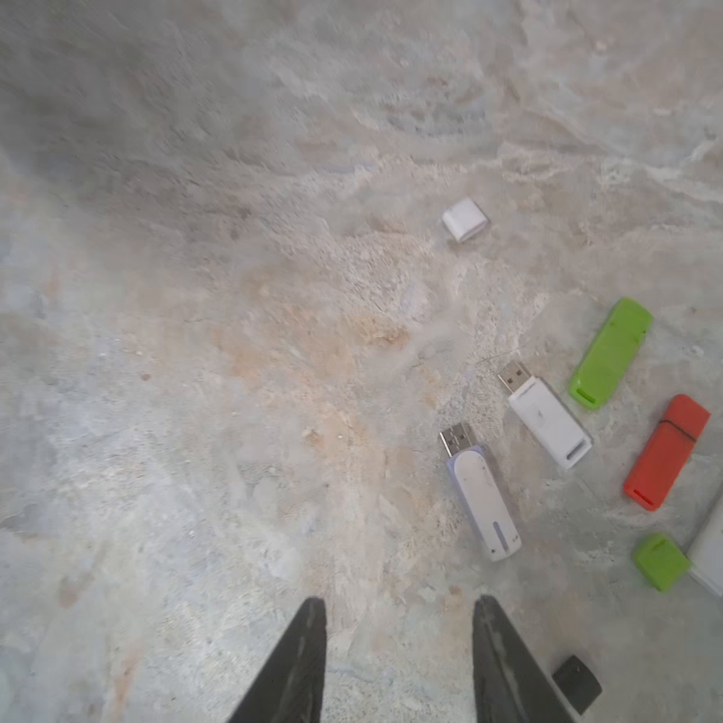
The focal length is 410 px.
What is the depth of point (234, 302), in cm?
21.5
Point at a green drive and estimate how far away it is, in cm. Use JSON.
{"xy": [610, 350], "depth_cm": 20.8}
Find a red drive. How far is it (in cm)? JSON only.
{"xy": [666, 452], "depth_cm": 20.0}
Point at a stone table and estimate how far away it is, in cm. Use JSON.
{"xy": [88, 375], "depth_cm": 20.4}
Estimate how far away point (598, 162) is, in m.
0.240
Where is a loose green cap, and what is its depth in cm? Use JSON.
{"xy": [661, 561], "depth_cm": 19.0}
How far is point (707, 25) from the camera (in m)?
0.262
